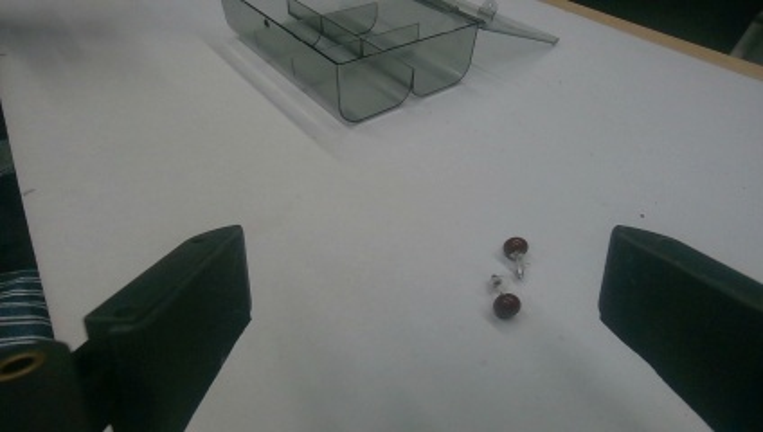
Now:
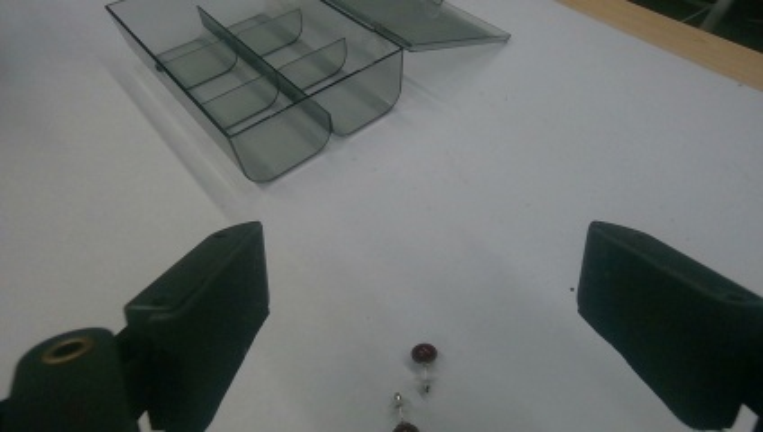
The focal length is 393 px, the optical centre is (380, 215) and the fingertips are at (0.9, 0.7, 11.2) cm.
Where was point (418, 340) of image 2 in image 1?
[510, 235]
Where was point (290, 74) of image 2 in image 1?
[372, 44]
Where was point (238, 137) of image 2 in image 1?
[343, 66]
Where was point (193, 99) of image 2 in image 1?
[298, 38]
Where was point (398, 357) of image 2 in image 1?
[489, 251]
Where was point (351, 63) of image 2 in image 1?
[428, 33]
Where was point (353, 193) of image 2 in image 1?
[432, 137]
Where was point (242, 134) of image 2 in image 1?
[346, 64]
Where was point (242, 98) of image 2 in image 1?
[334, 50]
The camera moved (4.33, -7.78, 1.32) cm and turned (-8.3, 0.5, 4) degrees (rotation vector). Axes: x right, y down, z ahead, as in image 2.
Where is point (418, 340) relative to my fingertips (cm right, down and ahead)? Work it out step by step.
Match in image 1: (510, 235)
Lens distortion: small
Without the rotation = (510, 235) rotated by (8.3, -0.5, -4) degrees = (506, 169)
Disparity in y = 169 - 340 = -171 px
Pixels from centre = 169 - 215 = -46 px
Depth = (focal length * move down - pixels from centre * move ahead) / disparity = (393 * (-7.78) - (-46) * 1.32) / (-171) = (-3057.54 - (-60.72)) / (-171) = -2996.82 / (-171) = 17.5 cm
Right of the camera = (x - centre x) * depth / focal length = (418 - 380) * 17.5 / 393 = 1.7 cm
Down from the camera = (y - centre y) * depth / focal length = (340 - 215) * 17.5 / 393 = 5.6 cm
Offset = (right, down, depth) - fingertips = (1.7, 5.6, 17.5) - (0.9, 0.7, 11.2) = (0.8, 4.9, 6.3) cm
Would closing now pinch that exact spot? no
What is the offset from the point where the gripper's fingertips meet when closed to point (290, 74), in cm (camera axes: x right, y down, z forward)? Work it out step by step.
Match in image 1: (372, 44)
Lens distortion: small
Without the rotation = (372, 44) rotated by (8.3, -0.5, -4) degrees = (353, -28)
Disparity in y = -28 - 74 = -102 px
Pixels from centre = -28 - 215 = -243 px
Depth = (focal length * move down - pixels from centre * move ahead) / disparity = (393 * (-7.78) - (-243) * 1.32) / (-102) = (-3057.54 - (-320.76)) / (-102) = -2736.78 / (-102) = 26.8 cm
Right of the camera = (x - centre x) * depth / focal length = (290 - 380) * 26.8 / 393 = -6.1 cm
Down from the camera = (y - centre y) * depth / focal length = (74 - 215) * 26.8 / 393 = -9.6 cm
Offset = (right, down, depth) - fingertips = (-6.1, -9.6, 26.8) - (0.9, 0.7, 11.2) = (-7.0, -10.3, 15.6) cm
Would closing now pinch that exact spot? no
